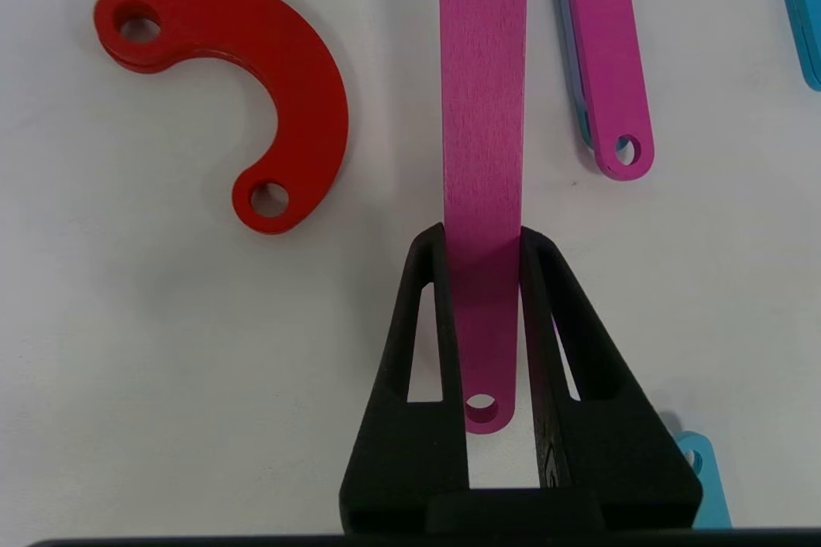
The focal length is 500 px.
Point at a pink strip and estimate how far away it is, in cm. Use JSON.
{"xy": [481, 13], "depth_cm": 9.9}
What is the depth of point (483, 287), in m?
0.119
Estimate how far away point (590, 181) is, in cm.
16.2
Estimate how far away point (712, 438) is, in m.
0.177
